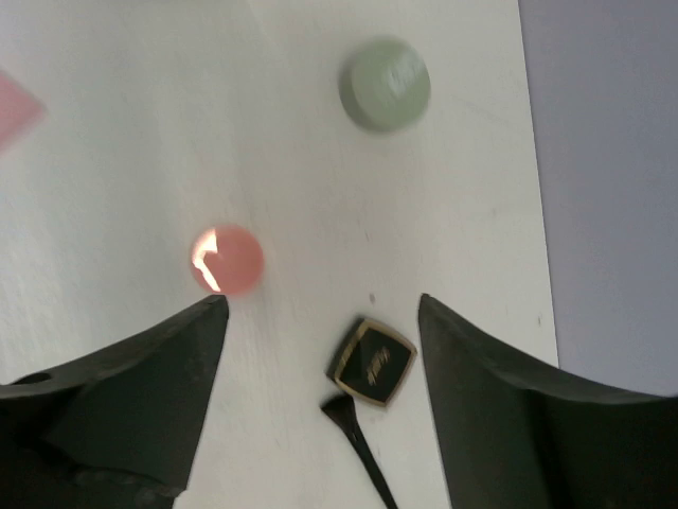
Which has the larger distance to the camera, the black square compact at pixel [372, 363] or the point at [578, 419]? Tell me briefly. The black square compact at pixel [372, 363] lies farther out.
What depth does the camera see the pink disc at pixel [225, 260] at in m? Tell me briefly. Roughly 0.316 metres from the viewpoint.
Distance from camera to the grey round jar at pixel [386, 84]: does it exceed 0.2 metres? Yes
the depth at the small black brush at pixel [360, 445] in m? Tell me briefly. Around 0.375 metres.
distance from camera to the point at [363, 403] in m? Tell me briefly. Looks like 0.380 metres.
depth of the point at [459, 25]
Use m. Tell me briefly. Roughly 0.406 metres from the viewpoint.
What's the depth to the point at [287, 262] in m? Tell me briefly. About 0.350 metres.
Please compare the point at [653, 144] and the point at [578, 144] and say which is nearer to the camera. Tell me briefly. the point at [653, 144]
